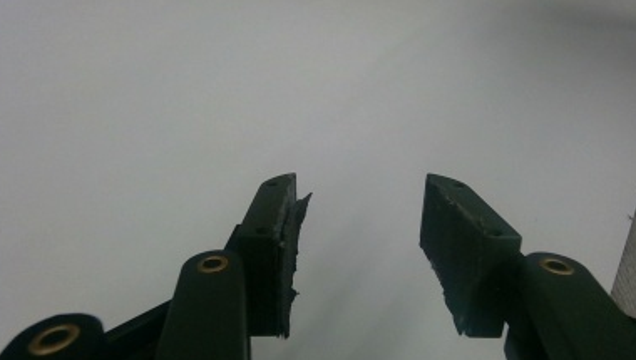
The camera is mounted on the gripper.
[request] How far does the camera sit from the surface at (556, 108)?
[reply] approximately 26.5 cm
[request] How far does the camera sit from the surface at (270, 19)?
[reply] approximately 31.8 cm
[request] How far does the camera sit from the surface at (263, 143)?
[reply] approximately 23.2 cm
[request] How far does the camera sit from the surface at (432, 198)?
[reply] approximately 9.6 cm
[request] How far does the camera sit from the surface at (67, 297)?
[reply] approximately 17.0 cm
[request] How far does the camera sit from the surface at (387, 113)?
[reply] approximately 25.3 cm
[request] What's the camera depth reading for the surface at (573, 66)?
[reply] approximately 29.8 cm
